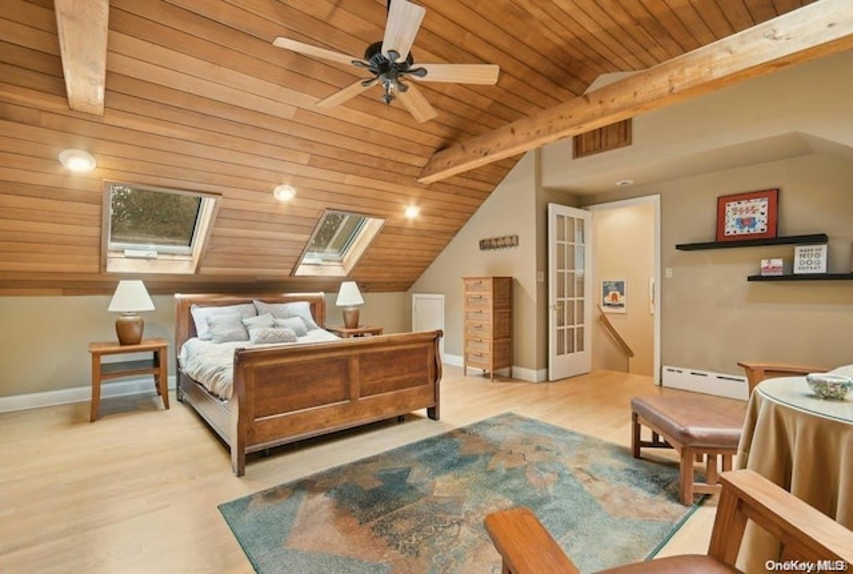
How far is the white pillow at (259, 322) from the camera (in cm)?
443.8
